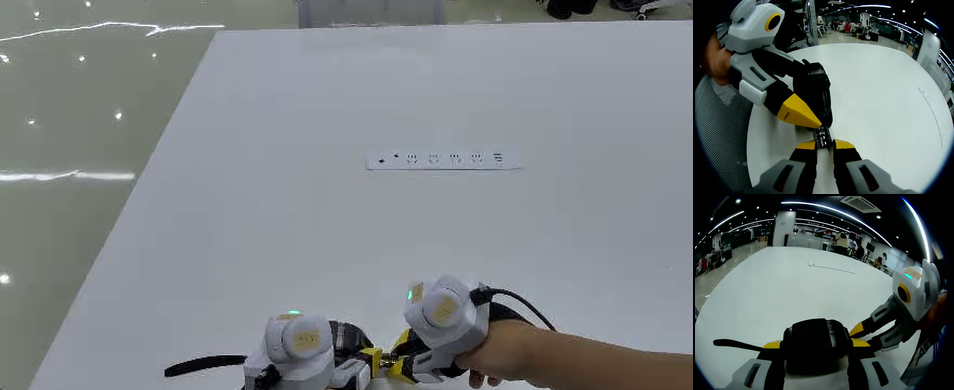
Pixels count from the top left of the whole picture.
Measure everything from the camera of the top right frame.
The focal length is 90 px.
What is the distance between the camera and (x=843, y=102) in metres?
0.170

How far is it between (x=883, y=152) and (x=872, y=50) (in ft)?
1.545

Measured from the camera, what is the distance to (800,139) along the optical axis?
0.423ft

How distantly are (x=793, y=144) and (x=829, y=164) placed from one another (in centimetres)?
6.6

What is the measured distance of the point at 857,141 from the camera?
120 mm

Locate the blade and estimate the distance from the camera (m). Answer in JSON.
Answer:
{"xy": [823, 134], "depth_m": 0.115}

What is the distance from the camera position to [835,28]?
417.9cm

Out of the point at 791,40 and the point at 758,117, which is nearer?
the point at 758,117

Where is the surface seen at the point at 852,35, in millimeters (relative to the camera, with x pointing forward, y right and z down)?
(3473, 1443, -3488)

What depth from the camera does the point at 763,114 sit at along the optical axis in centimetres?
16.2

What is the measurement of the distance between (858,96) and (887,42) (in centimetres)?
587.4

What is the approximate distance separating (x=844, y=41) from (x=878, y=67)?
3.328 meters

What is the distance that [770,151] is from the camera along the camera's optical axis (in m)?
0.111

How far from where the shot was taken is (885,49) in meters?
0.420

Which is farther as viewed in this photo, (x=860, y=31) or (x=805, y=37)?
(x=860, y=31)

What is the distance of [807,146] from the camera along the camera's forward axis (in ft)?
0.285

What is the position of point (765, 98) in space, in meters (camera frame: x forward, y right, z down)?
(0.065, -0.056, -0.001)

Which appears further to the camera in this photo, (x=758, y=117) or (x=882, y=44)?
(x=882, y=44)
